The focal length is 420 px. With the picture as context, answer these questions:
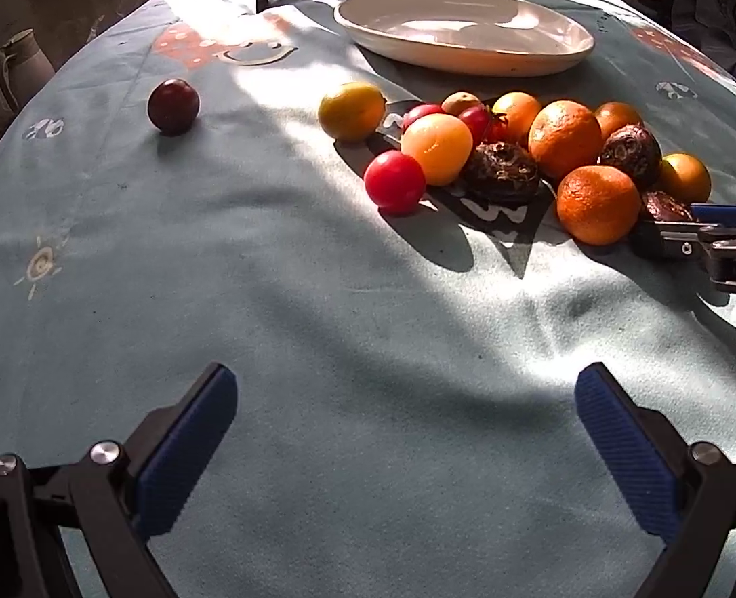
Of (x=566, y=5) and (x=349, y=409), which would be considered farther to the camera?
(x=566, y=5)

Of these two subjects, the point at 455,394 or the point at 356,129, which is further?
the point at 356,129

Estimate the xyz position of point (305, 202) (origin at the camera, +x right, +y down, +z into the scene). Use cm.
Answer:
(-3.4, -5.1, 21.6)

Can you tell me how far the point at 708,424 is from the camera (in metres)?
0.129

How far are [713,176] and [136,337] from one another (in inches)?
15.29

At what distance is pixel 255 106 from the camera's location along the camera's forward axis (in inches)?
10.86

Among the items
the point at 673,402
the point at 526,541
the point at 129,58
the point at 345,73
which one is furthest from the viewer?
the point at 129,58

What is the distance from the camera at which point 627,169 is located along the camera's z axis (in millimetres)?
201

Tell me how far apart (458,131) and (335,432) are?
0.161 m

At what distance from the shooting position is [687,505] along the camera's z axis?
2.13 inches

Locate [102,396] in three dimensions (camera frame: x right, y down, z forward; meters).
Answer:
(-0.115, 0.045, 0.151)

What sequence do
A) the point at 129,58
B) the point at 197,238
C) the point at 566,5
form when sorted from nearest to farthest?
the point at 197,238, the point at 129,58, the point at 566,5

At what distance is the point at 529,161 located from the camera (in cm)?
20.8

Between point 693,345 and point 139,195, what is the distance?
31.6 centimetres

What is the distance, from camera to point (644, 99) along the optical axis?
11.53 inches

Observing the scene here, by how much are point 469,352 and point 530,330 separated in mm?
30

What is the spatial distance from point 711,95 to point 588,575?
1.547 feet

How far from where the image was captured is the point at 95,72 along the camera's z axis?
32.4 centimetres

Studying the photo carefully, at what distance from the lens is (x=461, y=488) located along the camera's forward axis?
130mm

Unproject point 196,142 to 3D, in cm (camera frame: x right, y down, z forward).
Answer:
(-12.0, -10.4, 25.5)

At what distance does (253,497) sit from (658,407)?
0.524 ft

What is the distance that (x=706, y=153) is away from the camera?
24.8 centimetres

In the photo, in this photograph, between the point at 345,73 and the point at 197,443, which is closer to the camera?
the point at 197,443
